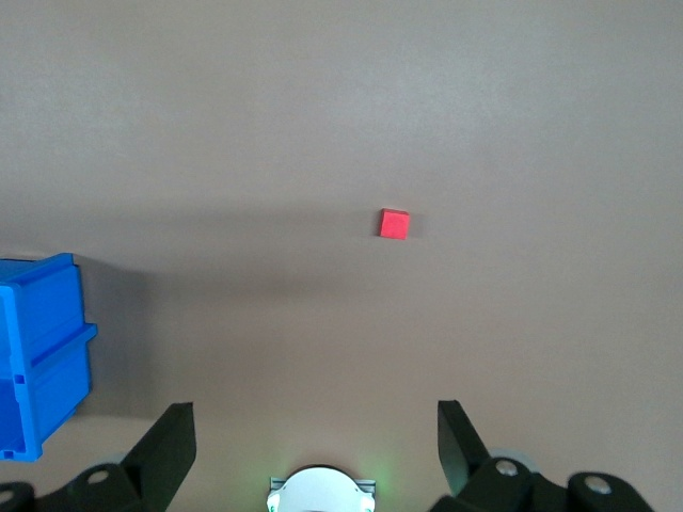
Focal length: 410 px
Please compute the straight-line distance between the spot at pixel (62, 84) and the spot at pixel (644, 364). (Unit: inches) Straight line: 38.0 in.
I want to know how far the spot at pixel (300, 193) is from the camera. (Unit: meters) That's 0.600 m.
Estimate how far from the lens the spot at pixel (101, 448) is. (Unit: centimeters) It's about 73.1 cm away.
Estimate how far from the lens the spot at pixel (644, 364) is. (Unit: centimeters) About 64.9 cm from the camera.
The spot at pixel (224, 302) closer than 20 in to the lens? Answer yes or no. no
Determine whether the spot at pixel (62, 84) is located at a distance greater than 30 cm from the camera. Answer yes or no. yes
